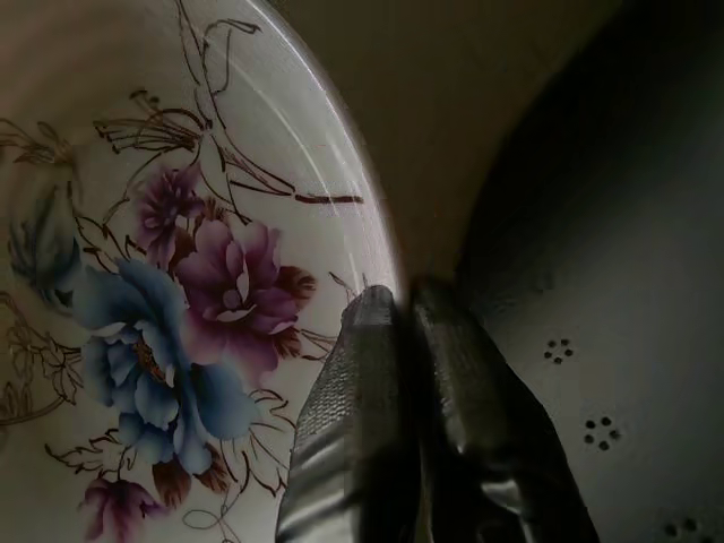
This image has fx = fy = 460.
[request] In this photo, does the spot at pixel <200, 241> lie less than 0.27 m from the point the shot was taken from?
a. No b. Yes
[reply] b. Yes
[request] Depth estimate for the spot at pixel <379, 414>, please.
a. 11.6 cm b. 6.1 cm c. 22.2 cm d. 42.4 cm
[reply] b. 6.1 cm
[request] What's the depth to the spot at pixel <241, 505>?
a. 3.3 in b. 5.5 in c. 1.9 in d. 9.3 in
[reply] b. 5.5 in
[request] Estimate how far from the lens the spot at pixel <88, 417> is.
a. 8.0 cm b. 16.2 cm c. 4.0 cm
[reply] b. 16.2 cm
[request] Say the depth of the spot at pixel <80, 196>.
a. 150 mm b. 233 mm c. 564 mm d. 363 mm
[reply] a. 150 mm
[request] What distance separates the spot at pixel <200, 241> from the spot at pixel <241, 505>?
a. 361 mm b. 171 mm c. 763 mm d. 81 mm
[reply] d. 81 mm
